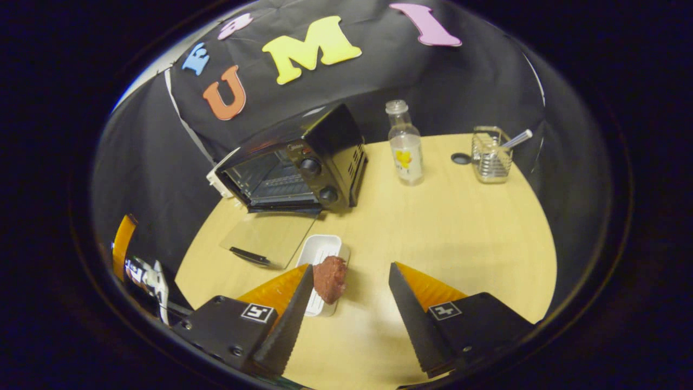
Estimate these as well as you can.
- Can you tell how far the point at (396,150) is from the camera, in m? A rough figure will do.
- 0.32 metres
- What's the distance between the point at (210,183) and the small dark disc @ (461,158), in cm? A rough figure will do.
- 98 centimetres
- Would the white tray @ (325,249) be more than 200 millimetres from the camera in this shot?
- yes
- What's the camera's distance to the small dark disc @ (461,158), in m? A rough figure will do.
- 0.37 metres
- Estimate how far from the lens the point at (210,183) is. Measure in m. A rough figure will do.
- 0.63 metres
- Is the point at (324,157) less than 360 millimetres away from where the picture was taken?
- yes
